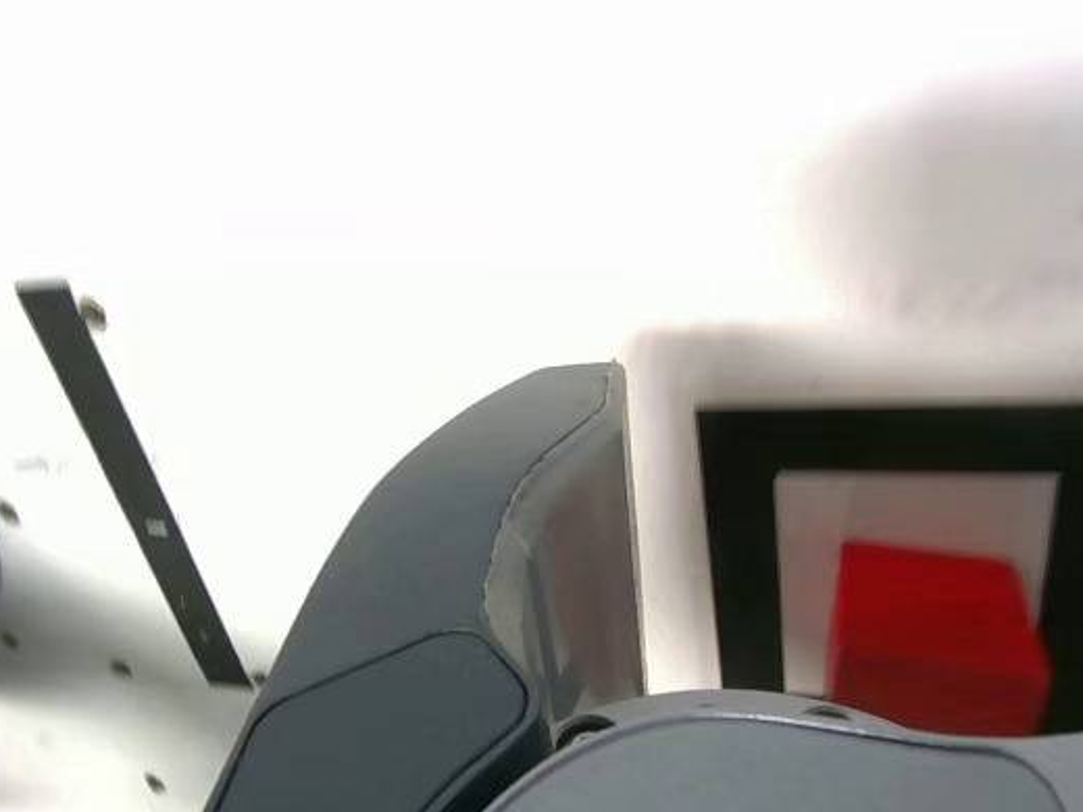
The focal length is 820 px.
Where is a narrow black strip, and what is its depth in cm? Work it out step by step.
Position in the image: (134, 484)
Endpoints: (39, 281), (236, 685)
Span in the image = sqrt((236 - 39)^2 + (685 - 281)^2) = 449 px
Real span: about 14.8 cm
Distance = focal length * real span / span in the image = 820 * 14.8 / 449 = 27.0 cm
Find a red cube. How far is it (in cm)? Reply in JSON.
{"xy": [936, 636], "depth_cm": 17.0}
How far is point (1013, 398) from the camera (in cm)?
17.2
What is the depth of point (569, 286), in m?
0.186
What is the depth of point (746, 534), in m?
0.206
